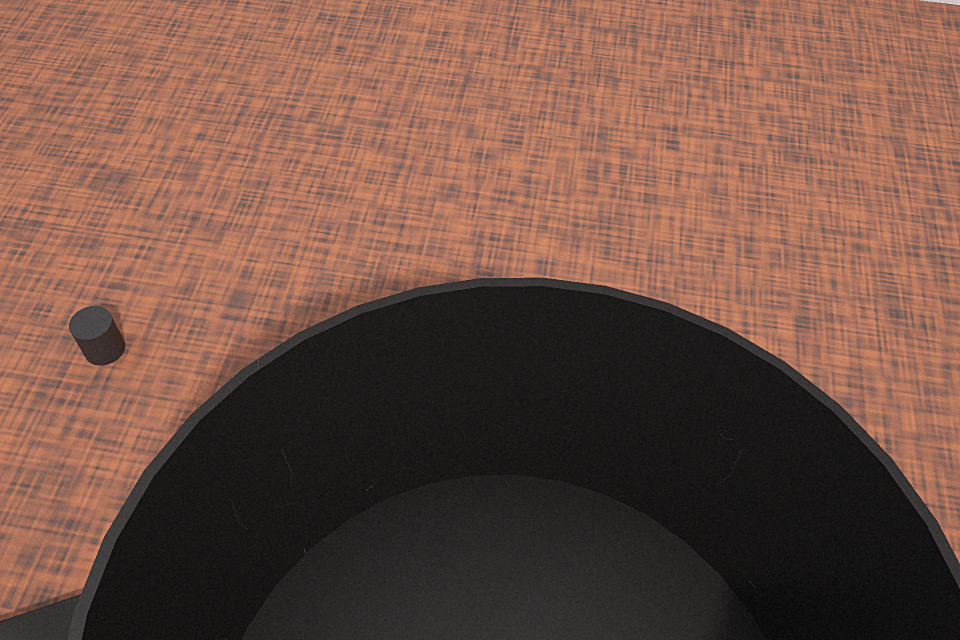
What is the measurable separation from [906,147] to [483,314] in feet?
0.98

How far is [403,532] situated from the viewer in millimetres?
328

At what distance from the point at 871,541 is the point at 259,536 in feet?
0.58

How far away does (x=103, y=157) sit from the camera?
0.44m

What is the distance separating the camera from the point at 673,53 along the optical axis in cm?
49.5

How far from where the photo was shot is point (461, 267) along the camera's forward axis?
0.41 m

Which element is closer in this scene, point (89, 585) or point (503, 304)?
point (89, 585)

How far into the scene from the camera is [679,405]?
27.8 cm

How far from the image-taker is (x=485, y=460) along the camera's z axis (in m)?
0.33

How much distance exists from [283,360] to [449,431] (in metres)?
0.09

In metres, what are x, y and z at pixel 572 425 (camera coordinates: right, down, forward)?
(0.031, 0.035, 0.310)

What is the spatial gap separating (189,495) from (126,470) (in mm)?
122

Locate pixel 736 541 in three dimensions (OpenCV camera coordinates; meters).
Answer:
(0.084, 0.073, 0.303)

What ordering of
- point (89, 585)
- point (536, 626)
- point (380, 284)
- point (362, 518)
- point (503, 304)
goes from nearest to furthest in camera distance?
point (89, 585) < point (503, 304) < point (536, 626) < point (362, 518) < point (380, 284)

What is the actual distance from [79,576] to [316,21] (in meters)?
0.32

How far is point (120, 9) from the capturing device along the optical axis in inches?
19.81

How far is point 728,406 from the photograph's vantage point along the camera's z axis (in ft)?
0.87

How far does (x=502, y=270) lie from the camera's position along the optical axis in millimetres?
405

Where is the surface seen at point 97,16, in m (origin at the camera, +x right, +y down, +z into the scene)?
(-0.207, -0.164, 0.499)

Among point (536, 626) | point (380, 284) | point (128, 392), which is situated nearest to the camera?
point (536, 626)

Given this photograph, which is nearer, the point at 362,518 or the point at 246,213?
the point at 362,518

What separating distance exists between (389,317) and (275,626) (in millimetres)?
125

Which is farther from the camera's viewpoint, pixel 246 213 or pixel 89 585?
pixel 246 213
